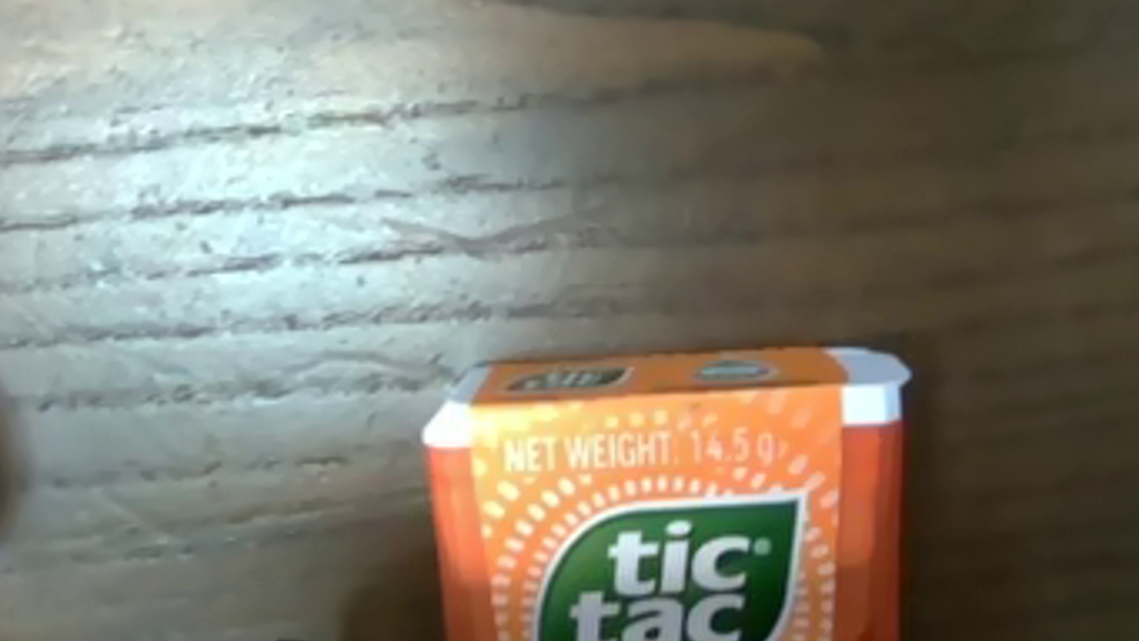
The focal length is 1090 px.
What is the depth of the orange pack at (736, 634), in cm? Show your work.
Actual size ≈ 3.5 cm
Opposite edges: (449, 634), (896, 634)
Size in the image = 896 - 449 = 447 px
Distance from the camera = focal length · actual size / size in the image = 1090 · 3.5 / 447 = 8.5 cm
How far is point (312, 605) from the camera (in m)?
0.099
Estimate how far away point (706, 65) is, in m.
0.093
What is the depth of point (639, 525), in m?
0.082
